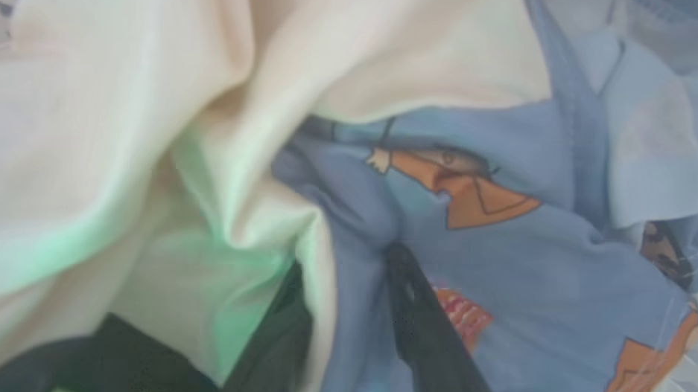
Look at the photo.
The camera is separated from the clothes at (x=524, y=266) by 80 mm.
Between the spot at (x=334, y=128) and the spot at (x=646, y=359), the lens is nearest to the spot at (x=334, y=128).
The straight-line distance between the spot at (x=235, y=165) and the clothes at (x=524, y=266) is 64 mm.
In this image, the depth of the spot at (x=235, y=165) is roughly 64 mm.
